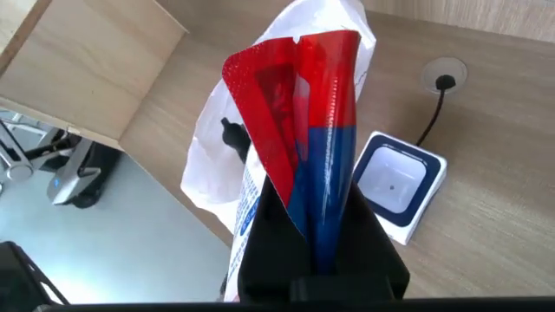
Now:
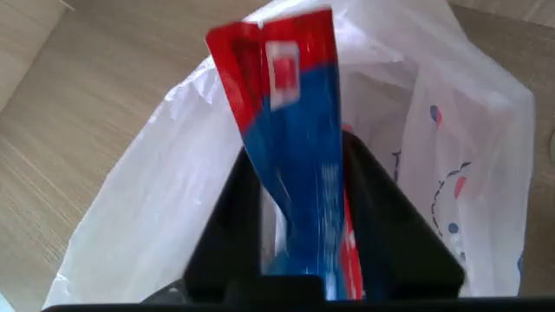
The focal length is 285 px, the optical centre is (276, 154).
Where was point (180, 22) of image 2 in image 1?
[247, 35]
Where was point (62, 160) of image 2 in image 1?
[185, 110]
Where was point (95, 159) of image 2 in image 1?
[202, 107]
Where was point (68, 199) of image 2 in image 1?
[189, 128]
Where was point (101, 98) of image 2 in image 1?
[205, 77]
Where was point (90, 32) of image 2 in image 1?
[198, 44]
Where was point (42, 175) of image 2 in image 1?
[174, 118]
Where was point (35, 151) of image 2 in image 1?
[169, 107]
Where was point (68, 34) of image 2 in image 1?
[185, 46]
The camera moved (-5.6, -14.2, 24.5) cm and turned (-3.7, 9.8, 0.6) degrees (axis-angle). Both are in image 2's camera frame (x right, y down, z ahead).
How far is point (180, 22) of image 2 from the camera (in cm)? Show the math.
Match in image 1: (247, 35)
Lens distortion: small
With the camera's turn undone = (247, 35) rotated by (3.7, -9.8, -0.6) degrees = (193, 9)
Shift in x = 193 - 180 = 13 px
Pixels from centre = 193 - 276 = -83 px
Depth = (focal length * move right - pixels from centre * move ahead) / shift = (285 * (-5.6) - (-83) * 24.5) / 13 = (-1596 - (-2033.5)) / 13 = 437.5 / 13 = 33.7 cm
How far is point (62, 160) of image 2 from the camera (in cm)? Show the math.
Match in image 1: (185, 110)
Lens distortion: small
With the camera's turn undone = (185, 110) rotated by (3.7, -9.8, -0.6) degrees = (125, 88)
Shift in y = 88 - 160 = -72 px
Pixels from centre = 88 - 154 = -66 px
Depth = (focal length * move down - pixels from centre * move ahead) / shift = (285 * (-14.2) - (-66) * 24.5) / (-72) = (-4047 - (-1617)) / (-72) = -2430 / (-72) = 33.8 cm
